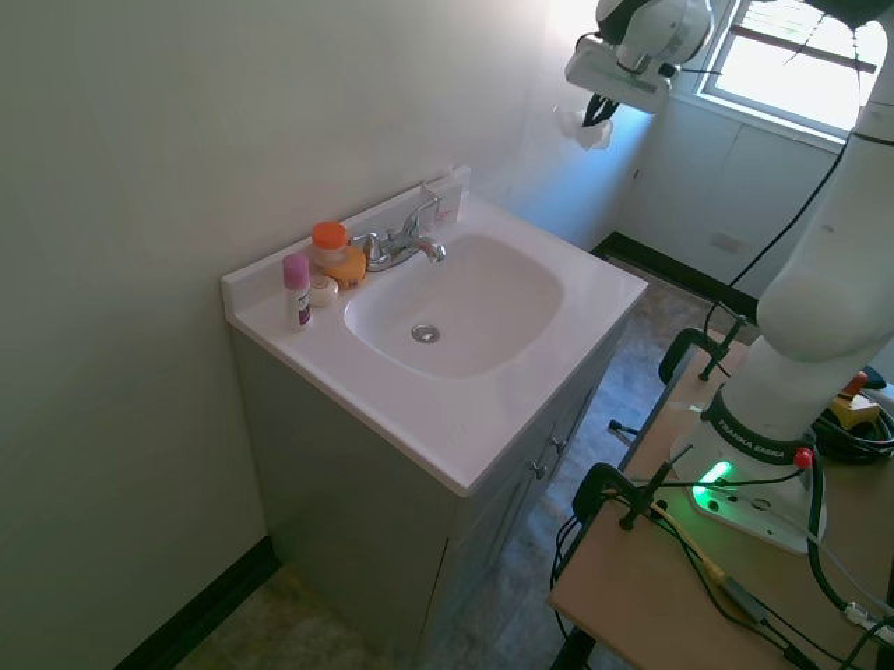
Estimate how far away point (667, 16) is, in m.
0.831
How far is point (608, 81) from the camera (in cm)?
102.9
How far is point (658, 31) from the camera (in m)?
0.841
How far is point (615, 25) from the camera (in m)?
0.835
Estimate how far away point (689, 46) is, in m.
0.858
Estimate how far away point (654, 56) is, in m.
0.885
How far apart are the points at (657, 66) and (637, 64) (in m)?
0.038
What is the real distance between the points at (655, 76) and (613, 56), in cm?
8.6
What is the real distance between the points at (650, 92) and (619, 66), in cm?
8.8
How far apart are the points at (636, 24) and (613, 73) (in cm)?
19.0
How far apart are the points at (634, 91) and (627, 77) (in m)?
0.031
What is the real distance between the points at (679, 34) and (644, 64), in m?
0.133
